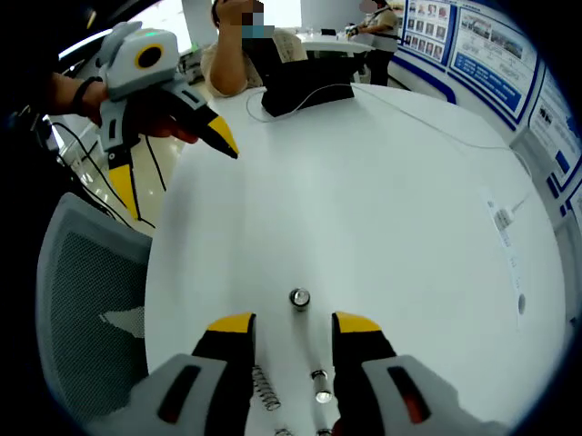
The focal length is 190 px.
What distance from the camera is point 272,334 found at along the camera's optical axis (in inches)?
6.52

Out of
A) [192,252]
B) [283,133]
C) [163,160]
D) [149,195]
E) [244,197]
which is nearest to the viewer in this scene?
[192,252]

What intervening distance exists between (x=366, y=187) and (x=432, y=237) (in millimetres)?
115

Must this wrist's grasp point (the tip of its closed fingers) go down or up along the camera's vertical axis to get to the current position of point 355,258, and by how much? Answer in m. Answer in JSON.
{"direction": "up", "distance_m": 0.025}

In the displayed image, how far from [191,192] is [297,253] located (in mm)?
189

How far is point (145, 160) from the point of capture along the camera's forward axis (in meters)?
1.61

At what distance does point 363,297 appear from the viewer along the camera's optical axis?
0.587ft

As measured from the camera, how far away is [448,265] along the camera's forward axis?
7.24 inches

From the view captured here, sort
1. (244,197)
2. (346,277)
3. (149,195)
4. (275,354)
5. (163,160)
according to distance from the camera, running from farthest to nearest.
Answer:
(163,160), (149,195), (244,197), (346,277), (275,354)

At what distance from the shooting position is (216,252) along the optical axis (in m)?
0.21

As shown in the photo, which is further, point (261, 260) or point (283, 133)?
point (283, 133)

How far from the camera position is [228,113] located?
14.89 inches

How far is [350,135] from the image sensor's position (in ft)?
1.00

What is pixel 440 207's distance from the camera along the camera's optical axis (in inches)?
8.88

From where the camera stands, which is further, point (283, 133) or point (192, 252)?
point (283, 133)

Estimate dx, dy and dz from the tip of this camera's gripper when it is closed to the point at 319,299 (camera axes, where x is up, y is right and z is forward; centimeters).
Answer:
(-1.3, 2.1, 5.6)

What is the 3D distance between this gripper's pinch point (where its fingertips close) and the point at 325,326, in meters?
0.06

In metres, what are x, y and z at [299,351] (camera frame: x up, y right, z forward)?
(-0.122, 0.005, 0.156)

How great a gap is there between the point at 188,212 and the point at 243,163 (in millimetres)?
111

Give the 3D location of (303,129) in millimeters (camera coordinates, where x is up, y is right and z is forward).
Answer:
(175, 16, 318)

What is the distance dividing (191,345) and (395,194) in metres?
0.32

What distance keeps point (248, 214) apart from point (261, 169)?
8.0cm

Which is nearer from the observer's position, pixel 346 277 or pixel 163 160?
pixel 346 277

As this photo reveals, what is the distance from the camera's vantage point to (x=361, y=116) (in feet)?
1.12

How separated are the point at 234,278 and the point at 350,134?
0.30 meters

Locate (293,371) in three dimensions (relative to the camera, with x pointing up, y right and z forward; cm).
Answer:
(-14.1, -0.1, 14.6)

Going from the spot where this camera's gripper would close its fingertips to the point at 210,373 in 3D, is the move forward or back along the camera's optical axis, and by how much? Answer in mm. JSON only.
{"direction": "back", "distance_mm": 77}
